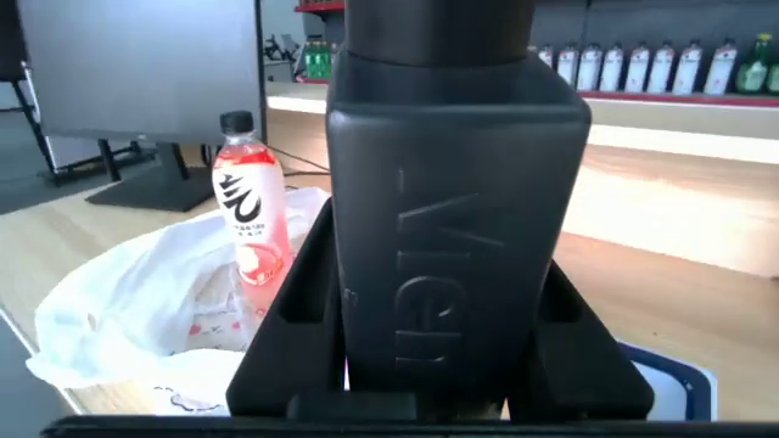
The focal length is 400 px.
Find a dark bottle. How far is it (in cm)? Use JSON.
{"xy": [458, 121], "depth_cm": 5.2}
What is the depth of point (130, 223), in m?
0.680
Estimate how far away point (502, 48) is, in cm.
6.2
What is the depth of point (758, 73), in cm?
137.4
